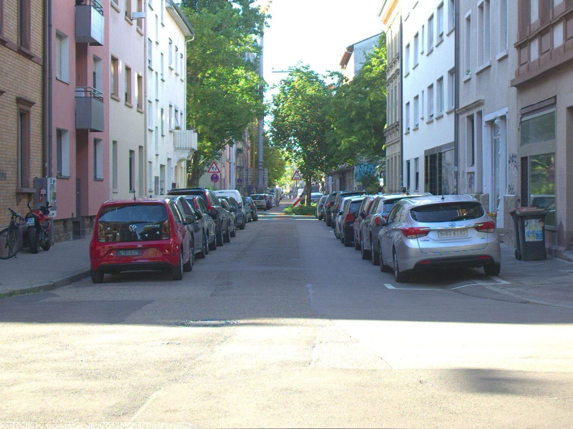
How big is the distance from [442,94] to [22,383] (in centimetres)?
4055

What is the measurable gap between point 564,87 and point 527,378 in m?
16.6

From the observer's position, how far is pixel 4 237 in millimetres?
26637

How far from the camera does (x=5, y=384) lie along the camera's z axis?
9.83 meters

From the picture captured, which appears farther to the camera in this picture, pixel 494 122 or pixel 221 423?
pixel 494 122

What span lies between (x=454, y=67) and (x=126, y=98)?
1195cm

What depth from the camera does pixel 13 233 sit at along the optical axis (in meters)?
26.4

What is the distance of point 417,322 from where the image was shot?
14428 mm

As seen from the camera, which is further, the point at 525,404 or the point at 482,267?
the point at 482,267

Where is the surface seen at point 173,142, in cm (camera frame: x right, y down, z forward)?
(-561, -356, 6134)

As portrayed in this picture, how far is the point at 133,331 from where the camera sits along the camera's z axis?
13306 mm

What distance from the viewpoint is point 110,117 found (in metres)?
38.3

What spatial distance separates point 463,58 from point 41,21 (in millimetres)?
16430

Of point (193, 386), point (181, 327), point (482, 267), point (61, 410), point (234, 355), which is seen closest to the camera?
point (61, 410)

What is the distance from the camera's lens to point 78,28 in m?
35.5

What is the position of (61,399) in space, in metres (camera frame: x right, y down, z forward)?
(-1.64, 1.34, 8.99)

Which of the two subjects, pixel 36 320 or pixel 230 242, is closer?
pixel 36 320

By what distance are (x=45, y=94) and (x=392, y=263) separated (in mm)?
11507

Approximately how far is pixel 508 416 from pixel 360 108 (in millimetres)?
68506

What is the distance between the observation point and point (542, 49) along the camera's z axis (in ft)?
91.6

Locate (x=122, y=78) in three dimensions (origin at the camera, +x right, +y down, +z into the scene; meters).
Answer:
(-5.88, -4.84, 44.13)

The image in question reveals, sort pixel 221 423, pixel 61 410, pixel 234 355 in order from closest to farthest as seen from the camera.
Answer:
1. pixel 221 423
2. pixel 61 410
3. pixel 234 355

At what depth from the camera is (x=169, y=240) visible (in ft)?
71.0
